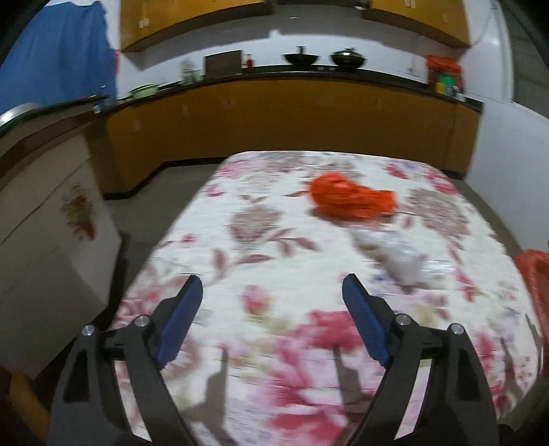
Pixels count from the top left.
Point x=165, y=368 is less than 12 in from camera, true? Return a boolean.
True

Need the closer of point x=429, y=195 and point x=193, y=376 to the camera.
Point x=193, y=376.

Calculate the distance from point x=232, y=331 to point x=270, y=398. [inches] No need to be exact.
About 3 in.

